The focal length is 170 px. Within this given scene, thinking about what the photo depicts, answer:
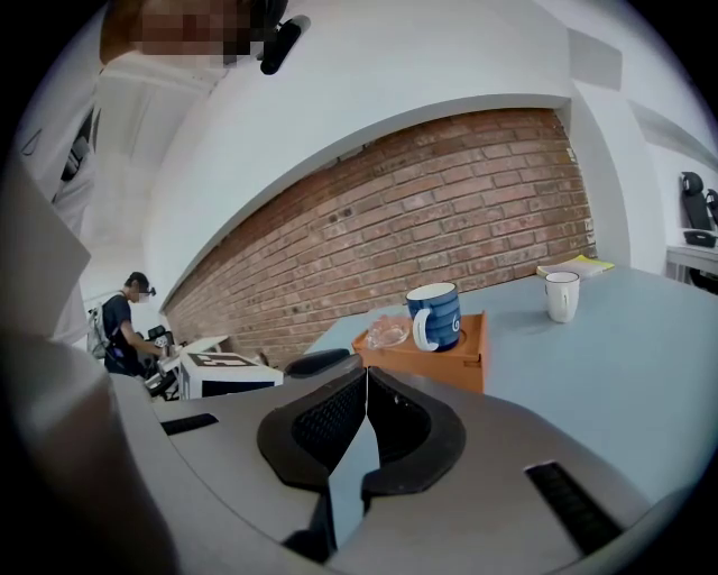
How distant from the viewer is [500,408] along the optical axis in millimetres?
54

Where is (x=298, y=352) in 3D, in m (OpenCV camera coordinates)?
(-0.415, 0.392, 0.961)

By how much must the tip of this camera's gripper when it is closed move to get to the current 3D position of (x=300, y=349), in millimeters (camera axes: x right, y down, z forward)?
(-397, 321, 847)

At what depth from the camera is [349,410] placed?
0.084 m

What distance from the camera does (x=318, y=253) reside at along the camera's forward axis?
75.6 cm

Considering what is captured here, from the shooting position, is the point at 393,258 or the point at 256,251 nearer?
the point at 393,258

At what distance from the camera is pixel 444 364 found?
224 mm

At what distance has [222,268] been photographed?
1.025 meters

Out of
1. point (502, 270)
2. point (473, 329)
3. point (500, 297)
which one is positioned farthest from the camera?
point (502, 270)

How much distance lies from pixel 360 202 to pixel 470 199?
0.420 meters

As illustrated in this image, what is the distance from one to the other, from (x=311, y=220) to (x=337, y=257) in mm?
214

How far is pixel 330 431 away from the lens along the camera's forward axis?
0.069m

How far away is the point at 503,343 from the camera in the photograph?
0.285 metres

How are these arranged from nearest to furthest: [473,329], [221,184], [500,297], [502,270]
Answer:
[473,329], [500,297], [502,270], [221,184]

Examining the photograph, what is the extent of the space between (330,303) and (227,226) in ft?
2.440

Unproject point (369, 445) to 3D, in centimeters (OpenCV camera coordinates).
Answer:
(0.4, 22.2, 18.9)

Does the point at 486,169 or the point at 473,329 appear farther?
the point at 486,169

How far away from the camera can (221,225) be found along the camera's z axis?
736 mm

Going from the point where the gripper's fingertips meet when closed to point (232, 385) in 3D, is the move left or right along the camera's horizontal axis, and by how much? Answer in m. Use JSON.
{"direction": "left", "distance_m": 0.083}

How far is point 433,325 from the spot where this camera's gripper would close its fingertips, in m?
0.152

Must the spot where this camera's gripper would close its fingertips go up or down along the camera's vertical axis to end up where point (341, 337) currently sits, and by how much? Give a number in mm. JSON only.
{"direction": "down", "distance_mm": 120}

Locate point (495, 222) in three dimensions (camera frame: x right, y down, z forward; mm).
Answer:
(471, -239, 514)

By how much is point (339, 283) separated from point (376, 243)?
9.72 inches

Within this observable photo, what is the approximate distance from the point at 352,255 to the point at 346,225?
131mm

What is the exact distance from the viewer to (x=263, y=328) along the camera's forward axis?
1020 mm

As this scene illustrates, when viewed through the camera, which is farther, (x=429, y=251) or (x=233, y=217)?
(x=233, y=217)

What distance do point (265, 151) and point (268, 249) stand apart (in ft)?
1.613
